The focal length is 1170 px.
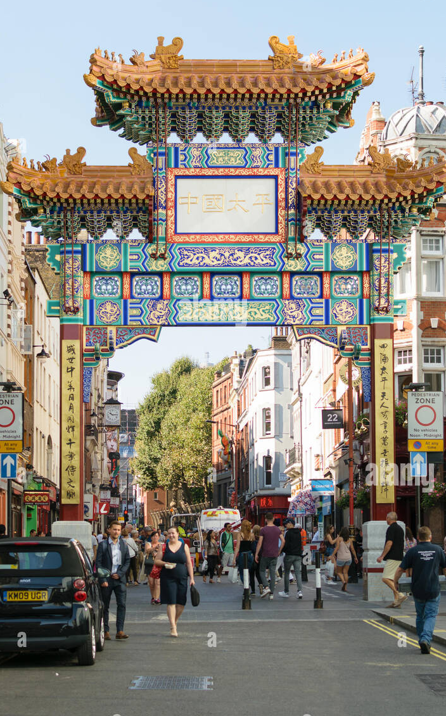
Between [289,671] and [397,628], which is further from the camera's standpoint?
[397,628]

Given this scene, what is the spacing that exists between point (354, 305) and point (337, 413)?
17562 mm

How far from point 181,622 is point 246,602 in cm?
293

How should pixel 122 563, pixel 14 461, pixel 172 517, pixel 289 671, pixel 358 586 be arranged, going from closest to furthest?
pixel 289 671 < pixel 122 563 < pixel 14 461 < pixel 358 586 < pixel 172 517

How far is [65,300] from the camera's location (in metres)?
25.3

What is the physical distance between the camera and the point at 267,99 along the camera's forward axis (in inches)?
1021

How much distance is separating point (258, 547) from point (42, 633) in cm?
1340

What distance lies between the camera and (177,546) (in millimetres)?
18791

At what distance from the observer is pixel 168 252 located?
25.6 meters

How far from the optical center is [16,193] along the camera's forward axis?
25.7 metres

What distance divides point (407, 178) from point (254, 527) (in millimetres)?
9859

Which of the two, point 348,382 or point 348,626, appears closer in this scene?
point 348,626

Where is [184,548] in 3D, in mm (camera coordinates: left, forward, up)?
(624, 18840, -3054)

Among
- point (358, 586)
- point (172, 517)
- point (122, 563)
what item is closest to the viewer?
point (122, 563)

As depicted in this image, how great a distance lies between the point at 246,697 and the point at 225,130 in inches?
667

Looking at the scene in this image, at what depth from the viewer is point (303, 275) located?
2577 cm

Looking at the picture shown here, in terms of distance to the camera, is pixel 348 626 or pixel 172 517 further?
pixel 172 517

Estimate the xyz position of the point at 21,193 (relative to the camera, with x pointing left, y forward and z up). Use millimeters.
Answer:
(4432, 25693, 3618)

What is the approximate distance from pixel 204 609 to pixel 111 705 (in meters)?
13.5

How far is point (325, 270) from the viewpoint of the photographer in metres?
25.8

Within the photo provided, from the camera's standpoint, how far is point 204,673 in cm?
1390

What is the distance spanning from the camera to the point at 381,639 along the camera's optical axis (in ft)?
58.9

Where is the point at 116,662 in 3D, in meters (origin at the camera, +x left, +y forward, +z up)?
(1.37, 15.14, -3.92)
